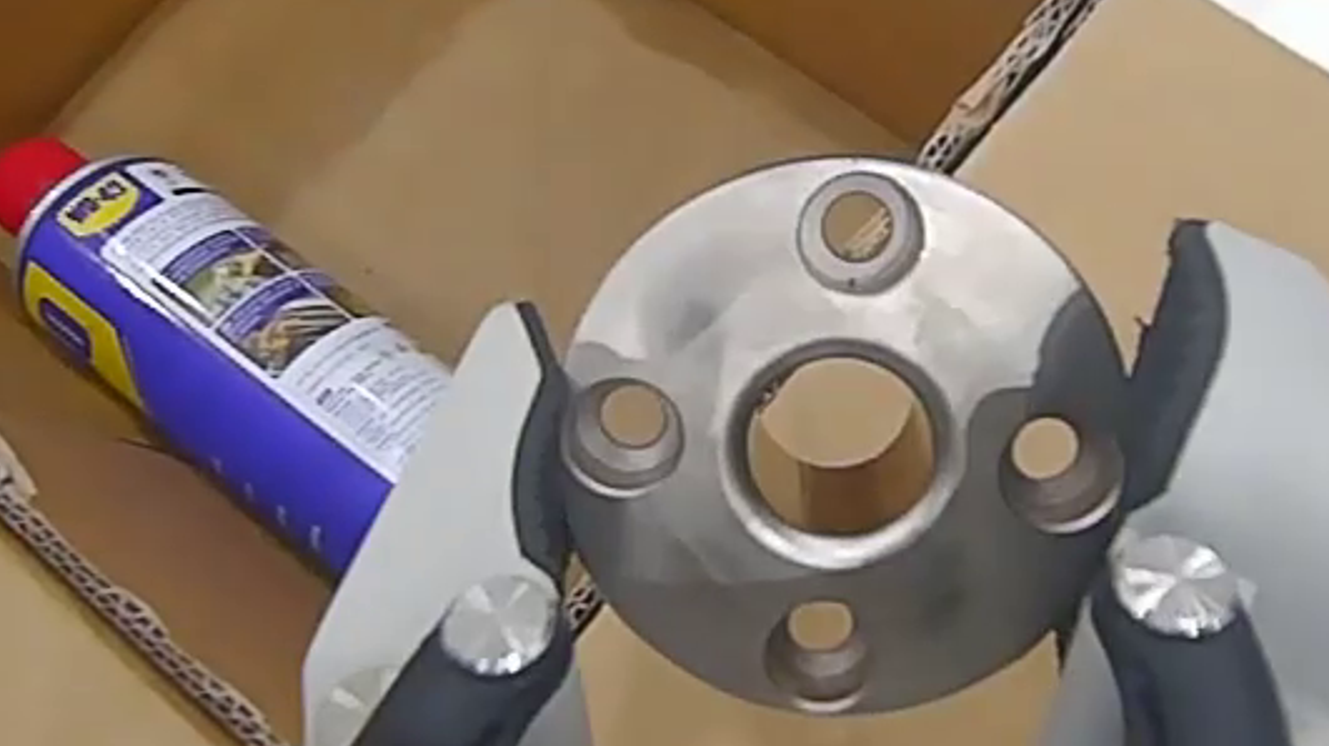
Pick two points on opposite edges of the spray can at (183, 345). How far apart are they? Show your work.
True size ≈ 6.0 cm
Opposite edges: (135, 406), (271, 234)
Apparent size = sqrt((271 - 135)^2 + (406 - 234)^2) = 219 px
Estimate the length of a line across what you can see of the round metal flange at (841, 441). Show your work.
True size ≈ 5.1 cm
Opposite edges: (835, 710), (849, 162)
Apparent size = sqrt((849 - 835)^2 + (710 - 162)^2) = 548 px
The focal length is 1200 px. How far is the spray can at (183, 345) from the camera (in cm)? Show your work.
Depth = focal length * true size / apparent size = 1200 * 6.0 / 219 = 32.9 cm
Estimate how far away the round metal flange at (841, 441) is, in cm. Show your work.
Depth = focal length * true size / apparent size = 1200 * 5.1 / 548 = 11.2 cm
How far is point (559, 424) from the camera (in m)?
0.110
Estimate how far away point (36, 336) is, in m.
0.344
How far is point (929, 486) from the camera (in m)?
0.109
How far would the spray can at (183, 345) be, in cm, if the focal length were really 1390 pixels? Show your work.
Depth = focal length * true size / apparent size = 1390 * 6.0 / 219 = 38.1 cm
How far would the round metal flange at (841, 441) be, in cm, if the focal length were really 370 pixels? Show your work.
Depth = focal length * true size / apparent size = 370 * 5.1 / 548 = 3.4 cm
